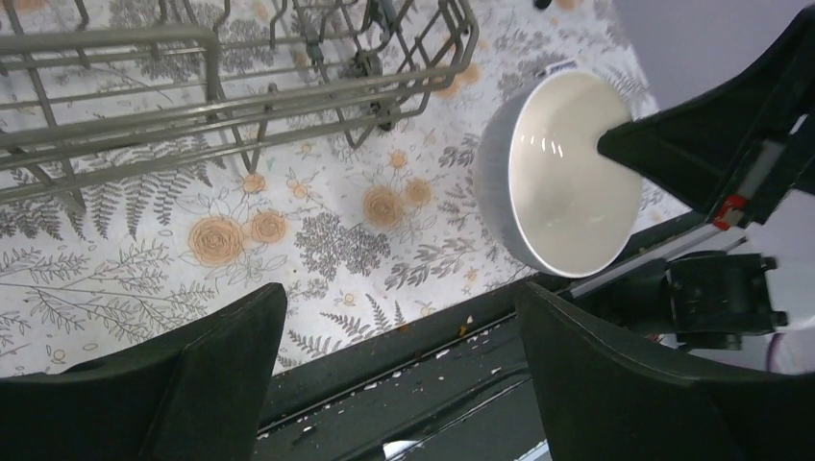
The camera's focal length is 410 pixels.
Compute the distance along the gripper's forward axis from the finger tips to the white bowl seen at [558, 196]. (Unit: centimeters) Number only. 11.8
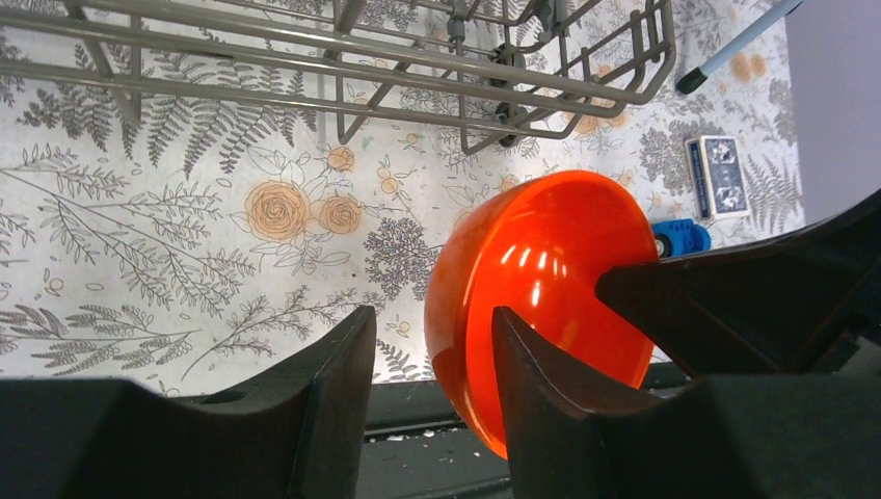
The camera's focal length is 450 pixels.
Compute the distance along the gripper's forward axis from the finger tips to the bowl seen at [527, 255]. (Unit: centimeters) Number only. 4.8
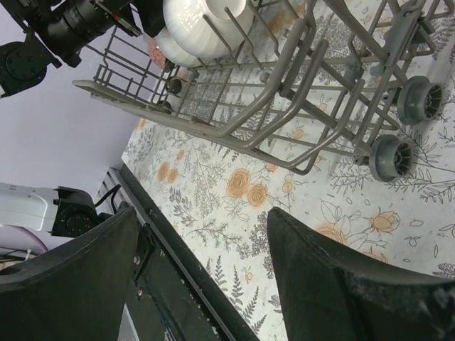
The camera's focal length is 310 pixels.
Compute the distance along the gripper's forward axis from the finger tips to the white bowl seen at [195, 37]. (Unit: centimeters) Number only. 28.1
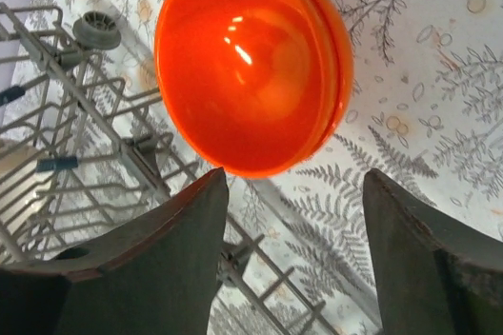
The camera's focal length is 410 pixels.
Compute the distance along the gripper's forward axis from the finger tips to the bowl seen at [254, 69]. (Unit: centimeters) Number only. 10.2
